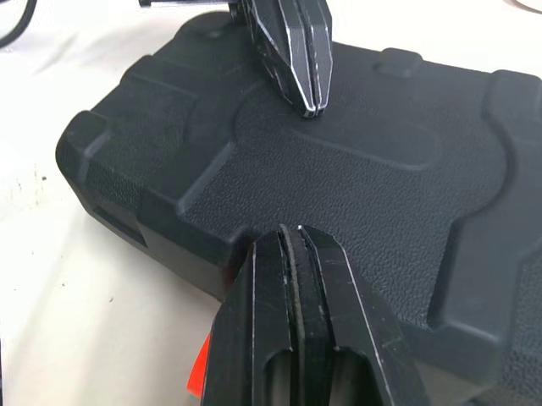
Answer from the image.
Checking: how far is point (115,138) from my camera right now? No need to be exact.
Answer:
roughly 13 cm
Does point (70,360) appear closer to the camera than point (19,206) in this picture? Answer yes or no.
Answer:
yes
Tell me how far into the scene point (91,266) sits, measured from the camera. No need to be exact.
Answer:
roughly 17 cm
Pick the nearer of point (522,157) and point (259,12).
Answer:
point (522,157)
